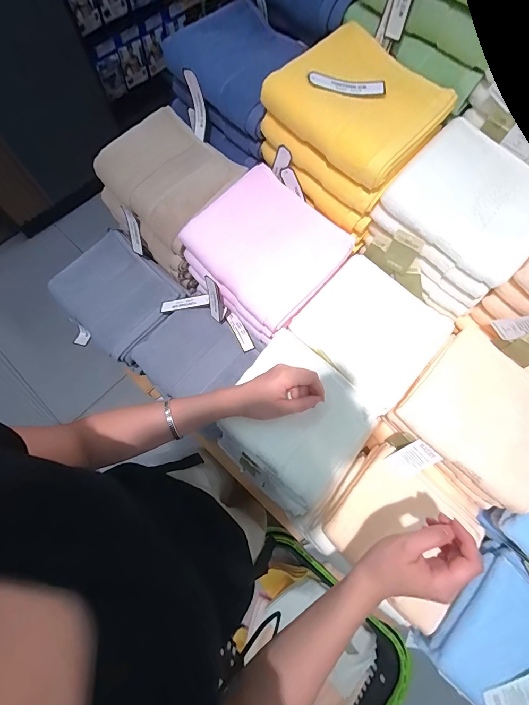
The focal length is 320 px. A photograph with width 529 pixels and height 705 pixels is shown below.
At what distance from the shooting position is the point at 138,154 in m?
0.50

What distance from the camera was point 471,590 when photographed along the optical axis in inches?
17.34

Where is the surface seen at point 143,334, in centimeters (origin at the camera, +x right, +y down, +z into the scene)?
(-21.1, -3.2, 56.5)

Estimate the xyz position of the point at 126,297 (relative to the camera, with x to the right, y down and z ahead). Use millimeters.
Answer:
(-251, -101, 590)

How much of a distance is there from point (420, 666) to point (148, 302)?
6.614 ft

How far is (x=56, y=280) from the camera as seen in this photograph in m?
0.58

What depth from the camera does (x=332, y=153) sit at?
0.40m

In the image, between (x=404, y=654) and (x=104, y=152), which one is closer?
(x=104, y=152)

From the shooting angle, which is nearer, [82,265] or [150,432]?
[150,432]

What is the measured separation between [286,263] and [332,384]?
24.1 centimetres

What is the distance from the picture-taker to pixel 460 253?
40.1cm

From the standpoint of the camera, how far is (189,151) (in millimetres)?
507

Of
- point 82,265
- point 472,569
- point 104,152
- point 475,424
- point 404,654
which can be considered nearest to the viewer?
point 472,569

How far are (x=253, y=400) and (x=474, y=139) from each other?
44.8cm

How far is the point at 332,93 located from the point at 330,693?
1.34 metres

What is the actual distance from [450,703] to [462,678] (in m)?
1.52

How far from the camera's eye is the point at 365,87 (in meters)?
0.41

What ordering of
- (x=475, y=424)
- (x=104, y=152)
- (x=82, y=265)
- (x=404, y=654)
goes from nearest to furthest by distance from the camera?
1. (x=475, y=424)
2. (x=104, y=152)
3. (x=82, y=265)
4. (x=404, y=654)

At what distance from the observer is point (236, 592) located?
17.71 inches

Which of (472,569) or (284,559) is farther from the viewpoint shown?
(284,559)

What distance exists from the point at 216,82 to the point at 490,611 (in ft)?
2.67

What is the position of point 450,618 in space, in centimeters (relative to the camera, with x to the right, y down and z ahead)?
(24.9, 35.6, 43.5)

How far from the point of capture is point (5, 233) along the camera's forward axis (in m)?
1.76
